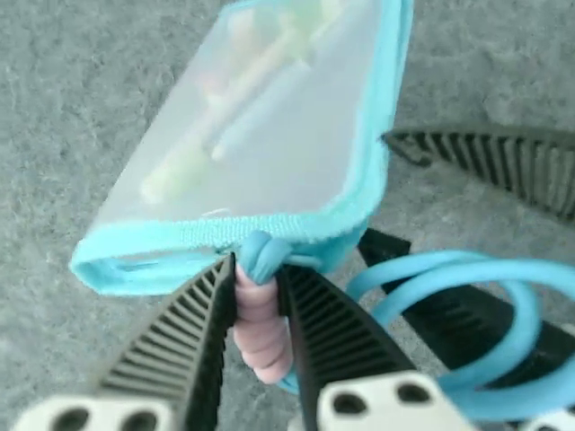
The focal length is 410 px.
Along the camera's viewing axis, the spot at pixel column 396, row 219 is 241 mm out.
The camera sees the spot at pixel column 526, row 82 at a depth of 243 mm.
Along the camera's viewing axis, the spot at pixel column 172, row 26 is 248 mm out.
The estimated distance from the spot at pixel column 533, row 39 to the spot at pixel column 573, row 31 is 27 mm.
distance from the spot at pixel column 172, row 26 to the spot at pixel column 191, row 404 is roughly 232 mm
Of the spot at pixel column 533, row 39 and the spot at pixel column 191, row 404, the camera is farther from the spot at pixel column 533, row 39.
The spot at pixel column 84, row 398 sits 75 mm from the camera.
The distance of the spot at pixel column 526, row 82 from the spot at pixel column 396, row 219 is about 113 mm.
